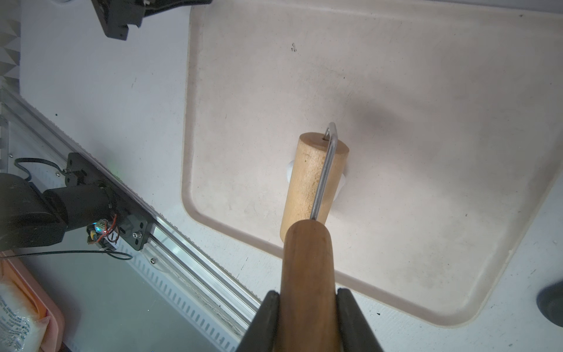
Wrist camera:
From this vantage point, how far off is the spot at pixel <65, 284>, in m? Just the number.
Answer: 0.463
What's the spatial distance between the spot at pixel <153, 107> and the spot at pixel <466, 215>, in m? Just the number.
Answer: 0.410
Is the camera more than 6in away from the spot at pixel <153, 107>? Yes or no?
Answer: yes
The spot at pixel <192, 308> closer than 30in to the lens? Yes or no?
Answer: yes
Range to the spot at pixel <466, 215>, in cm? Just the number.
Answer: 19.3
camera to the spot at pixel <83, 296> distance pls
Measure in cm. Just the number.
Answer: 45.1
